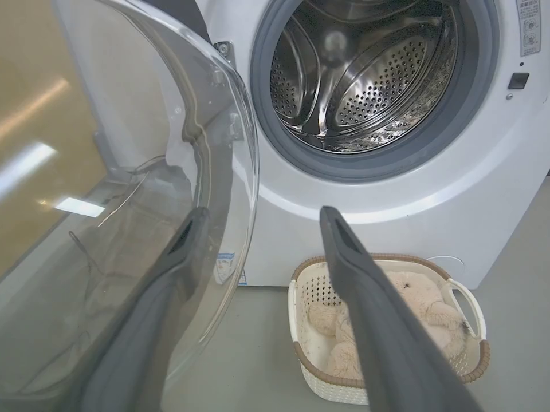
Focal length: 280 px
Depth estimate for the plush toy at pixel <421, 292>, please.
0.492 metres.
Compute the depth of point <279, 322> in camera coordinates.
0.631 metres.
What's the camera's distance to point <346, 348>?
0.490 metres.
Distance from the plush toy at pixel <421, 292> to point <304, 398>?
0.283 metres.
How far back from the lens is point <517, 349>?
0.550 metres.
What's the camera depth reading for point <503, 240>?
0.532 metres.
Next, the distance between point <327, 201> and point <279, 322>.
0.304 metres.
Let me know the depth of point <279, 174>.
0.495 metres.
